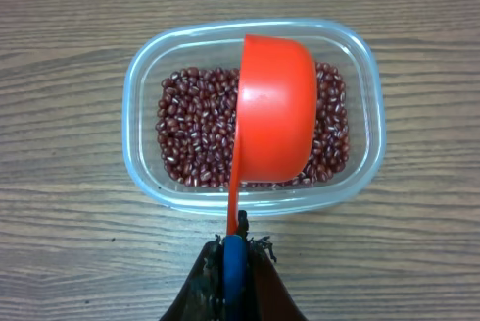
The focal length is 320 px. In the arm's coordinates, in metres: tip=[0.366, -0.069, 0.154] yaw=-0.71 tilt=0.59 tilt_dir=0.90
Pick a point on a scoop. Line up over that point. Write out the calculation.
Scoop: at (277, 95)
Where the gripper would land: (249, 218)
Offset right in the picture ≈ 0.011 m
Offset up in the picture ≈ 0.052 m
Picture right, in the arm's axes = (cos(yaw), sin(yaw)) = (cos(-0.71), sin(-0.71)) = (0.758, -0.652)
Picture up, in the arm's axes = (-sin(yaw), cos(yaw)) = (0.652, 0.758)
Move = offset right · picture right + offset up · picture up = 0.011 · (0.758, -0.652) + 0.052 · (0.652, 0.758) = (0.042, 0.032) m
Target = tip + move = (0.366, -0.069) + (0.042, 0.032) = (0.408, -0.037) m
Distance to move = √(0.042² + 0.032²) = 0.053 m
Lined up before the move (within 0.02 m)? 0.053 ≥ 0.02, so no
